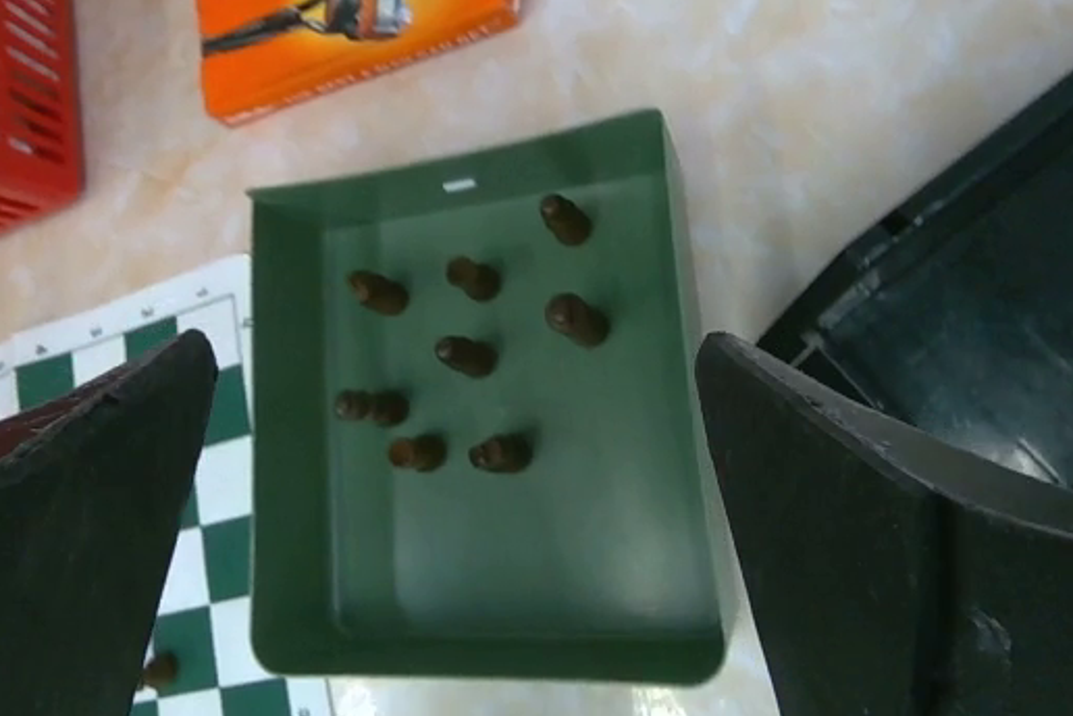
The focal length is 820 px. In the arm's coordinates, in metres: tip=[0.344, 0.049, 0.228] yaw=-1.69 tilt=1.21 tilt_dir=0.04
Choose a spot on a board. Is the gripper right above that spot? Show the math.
Board: pixel (223, 692)
Going straight down, the gripper lands at: (653, 434)
Error right in the picture ≈ -0.206 m
Error up in the picture ≈ -0.113 m
Picture right, in the arm's axes = (cos(yaw), sin(yaw)) = (cos(-1.69), sin(-1.69)) = (-0.119, -0.993)
Picture up, in the arm's axes = (-sin(yaw), cos(yaw)) = (0.993, -0.119)
Move = error right × picture right + error up × picture up = -0.206 × (-0.119, -0.993) + (-0.113) × (0.993, -0.119) = (-0.088, 0.218) m
Goal = tip + move = (0.344, 0.049) + (-0.088, 0.218) = (0.256, 0.267) m
Distance to move = √((-0.088)² + 0.218²) = 0.235 m
Lined up (within 0.02 m)? 0.235 ≥ 0.02, so no
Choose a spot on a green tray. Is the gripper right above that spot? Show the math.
Green tray: pixel (566, 567)
Going straight down, the gripper lands at: (653, 434)
Error right in the picture ≈ -0.039 m
Error up in the picture ≈ -0.053 m
Picture right, in the arm's axes = (cos(yaw), sin(yaw)) = (cos(-1.69), sin(-1.69)) = (-0.119, -0.993)
Picture up, in the arm's axes = (-sin(yaw), cos(yaw)) = (0.993, -0.119)
Move = error right × picture right + error up × picture up = -0.039 × (-0.119, -0.993) + (-0.053) × (0.993, -0.119) = (-0.048, 0.045) m
Goal = tip + move = (0.344, 0.049) + (-0.048, 0.045) = (0.296, 0.094) m
Distance to move = √((-0.048)² + 0.045²) = 0.066 m
Lined up (within 0.02 m)? 0.066 ≥ 0.02, so no
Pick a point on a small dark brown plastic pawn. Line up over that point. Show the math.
Small dark brown plastic pawn: pixel (566, 221)
Going straight down, the gripper lands at: (653, 434)
Error right in the picture ≈ -0.025 m
Error up in the picture ≈ 0.086 m
Picture right, in the arm's axes = (cos(yaw), sin(yaw)) = (cos(-1.69), sin(-1.69)) = (-0.119, -0.993)
Picture up, in the arm's axes = (-sin(yaw), cos(yaw)) = (0.993, -0.119)
Move = error right × picture right + error up × picture up = -0.025 × (-0.119, -0.993) + 0.086 × (0.993, -0.119) = (0.088, 0.015) m
Goal = tip + move = (0.344, 0.049) + (0.088, 0.015) = (0.432, 0.064) m
Distance to move = √(0.088² + 0.015²) = 0.089 m
Lined up before moving (within 0.02 m)? 0.089 ≥ 0.02, so no
